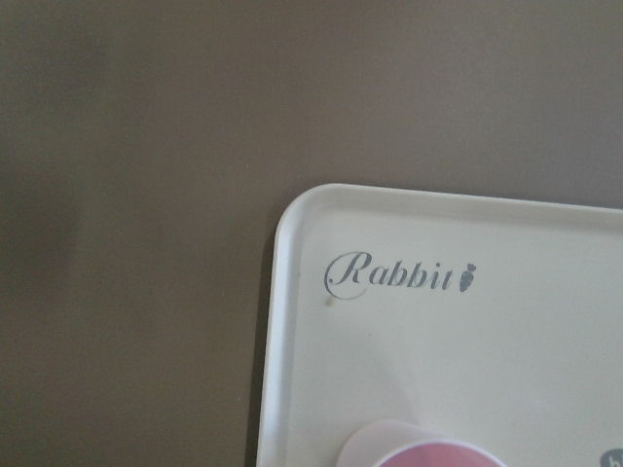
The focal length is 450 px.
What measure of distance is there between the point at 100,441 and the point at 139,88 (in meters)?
0.20

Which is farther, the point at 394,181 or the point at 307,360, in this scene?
the point at 394,181

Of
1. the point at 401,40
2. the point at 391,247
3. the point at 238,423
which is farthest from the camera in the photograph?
the point at 401,40

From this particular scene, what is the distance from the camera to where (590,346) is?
0.26 m

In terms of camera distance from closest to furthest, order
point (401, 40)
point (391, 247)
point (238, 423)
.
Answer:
point (238, 423), point (391, 247), point (401, 40)

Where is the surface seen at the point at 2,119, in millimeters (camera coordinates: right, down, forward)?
(-180, -68, 262)

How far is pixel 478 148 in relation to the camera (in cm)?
27.8

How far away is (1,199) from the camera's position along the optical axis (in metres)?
0.25

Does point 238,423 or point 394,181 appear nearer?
point 238,423

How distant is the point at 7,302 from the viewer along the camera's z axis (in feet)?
0.80

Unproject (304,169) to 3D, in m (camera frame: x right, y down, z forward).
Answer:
(-0.005, -0.039, 0.268)

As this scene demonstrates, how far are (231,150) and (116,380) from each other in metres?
0.14

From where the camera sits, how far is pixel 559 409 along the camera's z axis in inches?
9.93

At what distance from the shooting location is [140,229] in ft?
0.84

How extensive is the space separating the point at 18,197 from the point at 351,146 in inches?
7.59

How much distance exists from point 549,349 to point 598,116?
0.499 ft

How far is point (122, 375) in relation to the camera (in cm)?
24.1

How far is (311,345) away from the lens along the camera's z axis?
0.25 meters

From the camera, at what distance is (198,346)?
0.809 ft

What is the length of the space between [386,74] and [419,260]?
0.12m

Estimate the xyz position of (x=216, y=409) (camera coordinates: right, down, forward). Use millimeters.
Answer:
(-51, 92, 241)

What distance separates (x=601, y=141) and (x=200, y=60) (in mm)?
255
